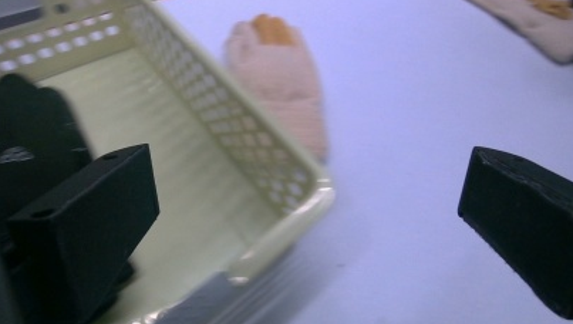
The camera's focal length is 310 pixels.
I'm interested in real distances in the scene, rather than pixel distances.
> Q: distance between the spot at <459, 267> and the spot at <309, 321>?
Somewhere around 113 mm.
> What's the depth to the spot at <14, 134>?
Roughly 211 mm.
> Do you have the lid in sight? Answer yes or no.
No
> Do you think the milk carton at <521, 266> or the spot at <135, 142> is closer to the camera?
There isn't a milk carton in this view.
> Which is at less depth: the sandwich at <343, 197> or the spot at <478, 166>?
This image doesn't seem to have a sandwich in it.
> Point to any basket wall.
<222, 105>
